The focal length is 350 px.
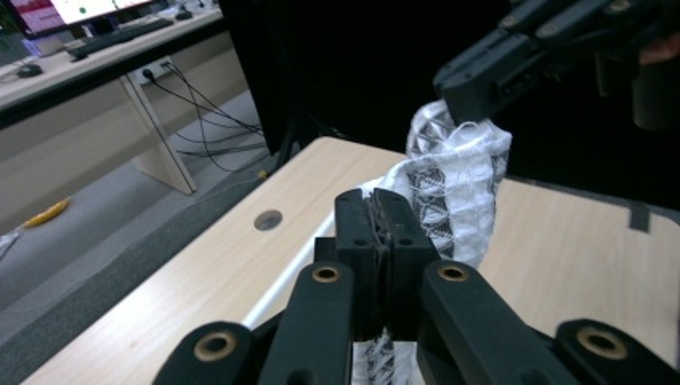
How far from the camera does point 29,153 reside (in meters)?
1.237

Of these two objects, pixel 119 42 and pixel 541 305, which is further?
pixel 119 42

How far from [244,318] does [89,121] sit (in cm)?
132.6

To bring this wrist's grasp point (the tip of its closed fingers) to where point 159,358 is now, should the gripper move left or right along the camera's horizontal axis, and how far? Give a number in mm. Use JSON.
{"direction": "left", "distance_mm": 230}

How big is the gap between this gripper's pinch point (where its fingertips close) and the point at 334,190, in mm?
495

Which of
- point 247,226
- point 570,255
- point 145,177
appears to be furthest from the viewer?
point 145,177

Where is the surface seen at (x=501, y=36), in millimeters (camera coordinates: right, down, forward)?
(75, -73, 161)

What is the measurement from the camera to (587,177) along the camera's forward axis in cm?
95.4

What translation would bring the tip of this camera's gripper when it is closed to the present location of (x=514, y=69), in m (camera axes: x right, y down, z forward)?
(0.064, -0.059, 0.032)

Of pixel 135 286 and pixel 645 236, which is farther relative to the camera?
pixel 135 286

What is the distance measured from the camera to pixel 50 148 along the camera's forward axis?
1.280m

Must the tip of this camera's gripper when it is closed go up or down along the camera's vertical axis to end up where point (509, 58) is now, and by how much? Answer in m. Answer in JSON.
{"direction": "up", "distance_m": 0.063}

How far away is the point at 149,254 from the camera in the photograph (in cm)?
150.3

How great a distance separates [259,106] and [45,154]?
2.642 ft

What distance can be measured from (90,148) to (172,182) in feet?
1.550

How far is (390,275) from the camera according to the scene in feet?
0.257

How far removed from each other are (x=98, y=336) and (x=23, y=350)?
116.8 centimetres

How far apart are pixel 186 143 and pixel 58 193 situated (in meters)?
0.926

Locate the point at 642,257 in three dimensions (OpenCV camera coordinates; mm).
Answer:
(358, 77, 409)

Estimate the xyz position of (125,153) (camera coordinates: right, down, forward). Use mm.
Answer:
(-926, -171, 1494)

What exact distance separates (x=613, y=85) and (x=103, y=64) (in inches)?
44.68

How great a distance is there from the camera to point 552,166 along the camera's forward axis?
991mm

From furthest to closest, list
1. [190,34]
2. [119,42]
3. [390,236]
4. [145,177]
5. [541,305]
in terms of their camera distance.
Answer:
[145,177]
[119,42]
[190,34]
[541,305]
[390,236]

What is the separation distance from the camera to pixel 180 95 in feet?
5.209

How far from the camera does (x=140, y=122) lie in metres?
1.505

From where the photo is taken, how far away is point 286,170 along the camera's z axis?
0.679 m

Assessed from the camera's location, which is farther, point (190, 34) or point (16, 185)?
point (16, 185)
